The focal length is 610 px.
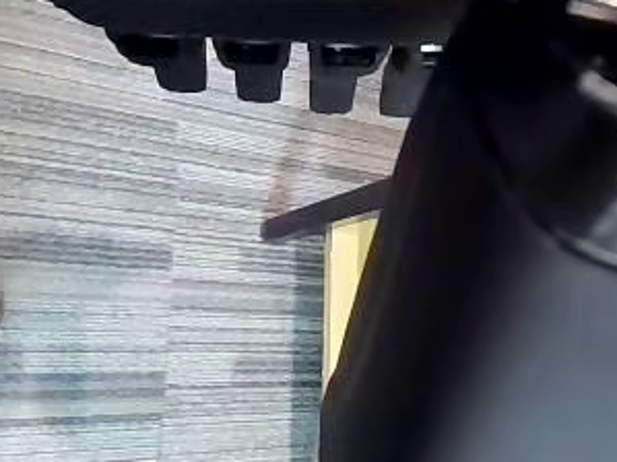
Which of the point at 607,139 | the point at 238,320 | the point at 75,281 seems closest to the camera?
the point at 607,139

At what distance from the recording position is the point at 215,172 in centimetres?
63.5

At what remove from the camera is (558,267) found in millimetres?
45

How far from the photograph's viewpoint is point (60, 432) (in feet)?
1.812

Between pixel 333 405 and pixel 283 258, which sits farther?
pixel 283 258

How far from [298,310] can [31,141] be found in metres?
0.314

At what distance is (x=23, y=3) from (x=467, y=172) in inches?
23.95

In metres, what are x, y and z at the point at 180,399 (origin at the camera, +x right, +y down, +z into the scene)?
(-0.123, 0.160, 0.604)

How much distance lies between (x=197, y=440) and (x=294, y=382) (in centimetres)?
11.4

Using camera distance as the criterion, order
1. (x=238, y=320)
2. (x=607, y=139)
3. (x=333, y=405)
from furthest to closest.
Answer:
(x=238, y=320) → (x=333, y=405) → (x=607, y=139)

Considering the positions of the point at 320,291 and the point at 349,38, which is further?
the point at 320,291

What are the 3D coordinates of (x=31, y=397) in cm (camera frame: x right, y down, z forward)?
(-23.8, 14.2, 54.2)

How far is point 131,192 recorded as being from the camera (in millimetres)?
591

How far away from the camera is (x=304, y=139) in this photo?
27.18 inches

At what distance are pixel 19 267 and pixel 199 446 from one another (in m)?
0.239

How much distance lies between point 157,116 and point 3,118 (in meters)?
0.138

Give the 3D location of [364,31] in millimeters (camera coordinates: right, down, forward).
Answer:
(7, -24, 72)

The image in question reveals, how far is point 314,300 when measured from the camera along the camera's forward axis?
0.682 metres

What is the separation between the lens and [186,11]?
0.223ft

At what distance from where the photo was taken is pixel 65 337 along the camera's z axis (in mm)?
557

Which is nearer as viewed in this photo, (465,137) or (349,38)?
(465,137)

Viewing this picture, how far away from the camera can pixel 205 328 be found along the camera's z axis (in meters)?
0.620

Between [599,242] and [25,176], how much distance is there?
57.5 cm
